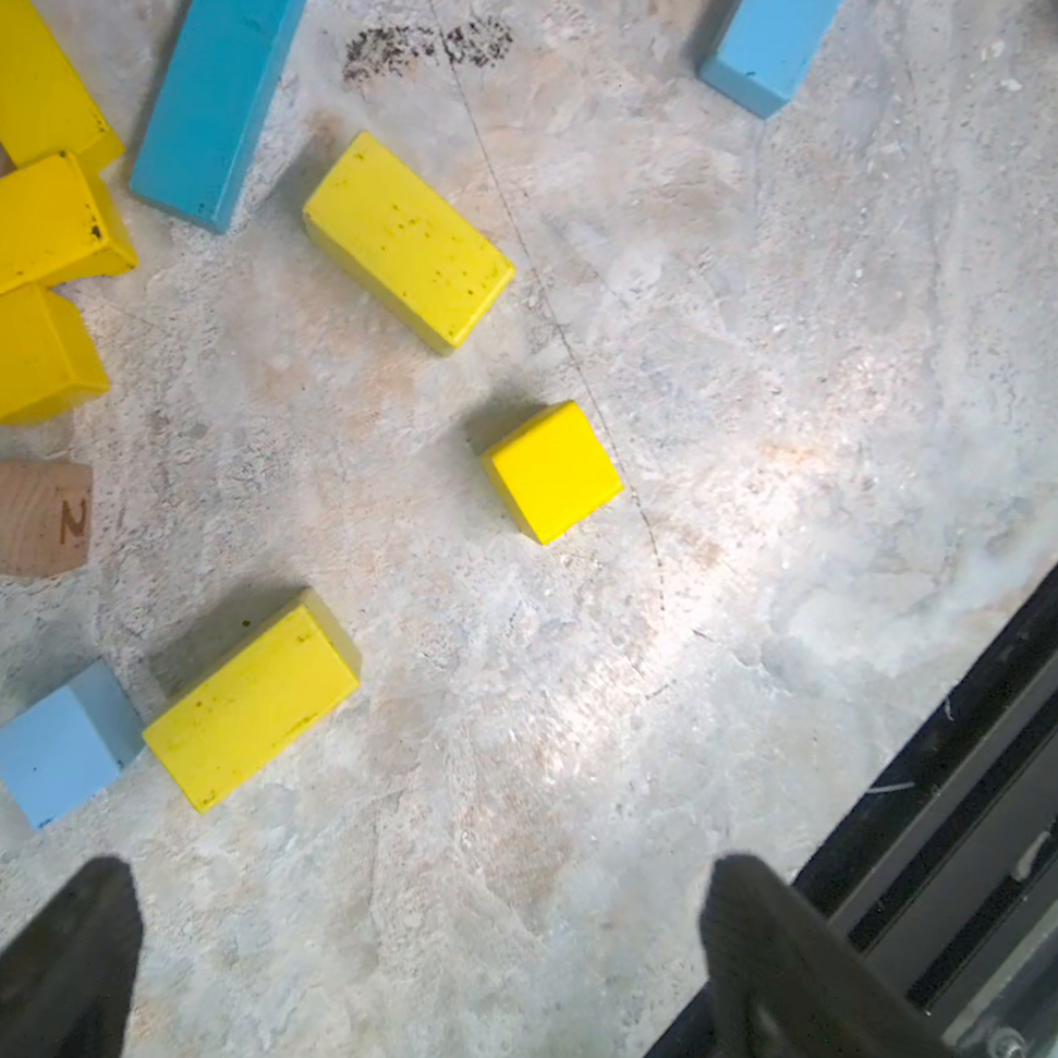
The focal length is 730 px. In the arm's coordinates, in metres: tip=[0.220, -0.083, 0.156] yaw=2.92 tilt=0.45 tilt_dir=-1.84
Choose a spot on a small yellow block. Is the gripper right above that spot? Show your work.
Small yellow block: pixel (291, 675)
Where the gripper would land: (412, 615)
Error right in the picture ≈ -0.035 m
Error up in the picture ≈ -0.009 m
Picture right, in the arm's axes = (cos(yaw), sin(yaw)) = (cos(2.92), sin(2.92)) = (-0.976, 0.220)
Picture up, in the arm's axes = (-sin(yaw), cos(yaw)) = (-0.220, -0.976)
Move = error right * picture right + error up * picture up = -0.035 * (-0.976, 0.220) + (-0.009) * (-0.220, -0.976) = (0.036, 0.001) m
Target = tip + move = (0.220, -0.083) + (0.036, 0.001) = (0.256, -0.082) m
Length of the move = sqrt(0.036^2 + 0.001^2) = 0.036 m
Lined up (within 0.02 m)? 0.036 >= 0.02, so no
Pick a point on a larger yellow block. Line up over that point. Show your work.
Larger yellow block: pixel (385, 225)
Where the gripper would land: (412, 615)
Error right in the picture ≈ -0.008 m
Error up in the picture ≈ 0.112 m
Picture right, in the arm's axes = (cos(yaw), sin(yaw)) = (cos(2.92), sin(2.92)) = (-0.976, 0.220)
Picture up, in the arm's axes = (-sin(yaw), cos(yaw)) = (-0.220, -0.976)
Move = error right * picture right + error up * picture up = -0.008 * (-0.976, 0.220) + 0.112 * (-0.220, -0.976) = (-0.017, -0.111) m
Target = tip + move = (0.220, -0.083) + (-0.017, -0.111) = (0.203, -0.194) m
Length of the move = sqrt((-0.017)^2 + (-0.111)^2) = 0.112 m
Lined up before the move (within 0.02 m)? 0.112 >= 0.02, so no
